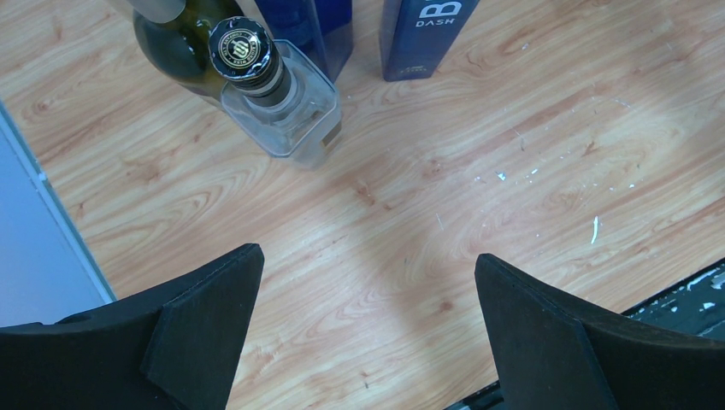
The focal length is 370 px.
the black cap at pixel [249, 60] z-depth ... 16.4 cm
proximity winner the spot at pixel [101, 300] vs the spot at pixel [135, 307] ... the spot at pixel [135, 307]
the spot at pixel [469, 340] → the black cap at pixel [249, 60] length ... 41.4 cm
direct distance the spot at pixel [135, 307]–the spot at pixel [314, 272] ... 37.1 cm
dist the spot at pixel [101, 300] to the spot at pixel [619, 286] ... 64.2 cm
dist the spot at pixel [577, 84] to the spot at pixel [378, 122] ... 25.0 cm
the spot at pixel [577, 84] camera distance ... 44.9 cm
